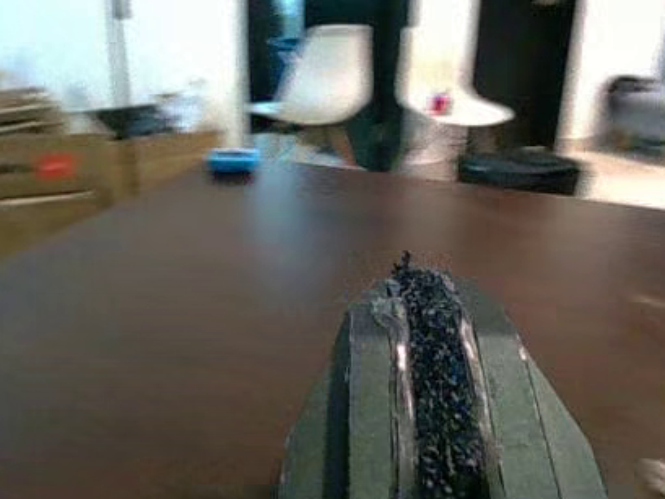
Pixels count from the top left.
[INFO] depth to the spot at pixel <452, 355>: 83 mm
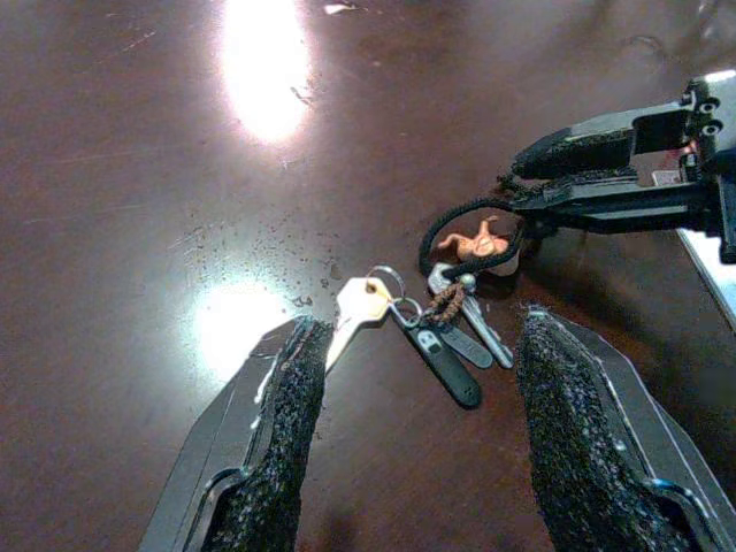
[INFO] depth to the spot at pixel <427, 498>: 154 mm
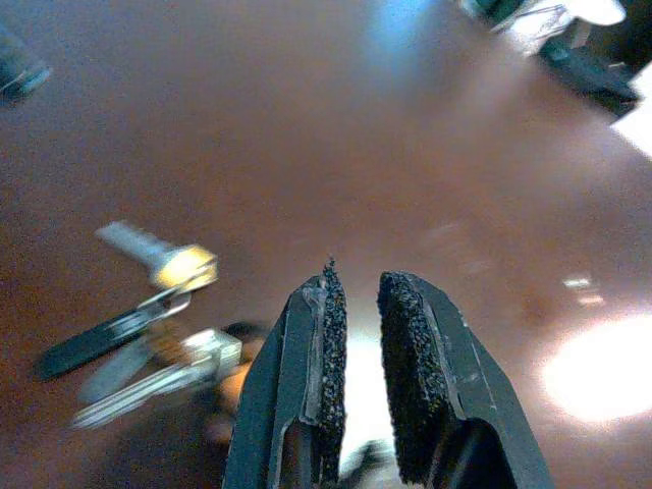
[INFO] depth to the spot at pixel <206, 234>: 187 mm
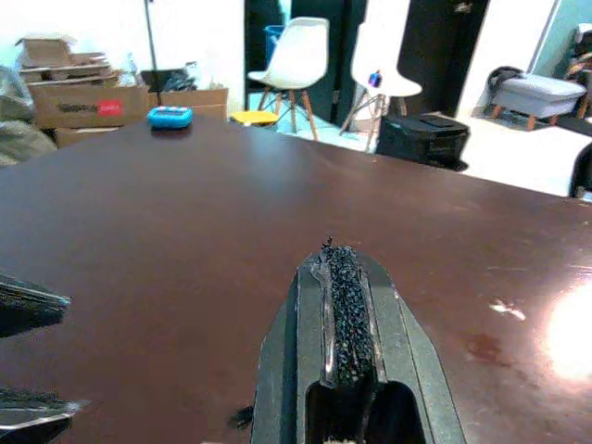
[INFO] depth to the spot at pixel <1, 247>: 328 mm
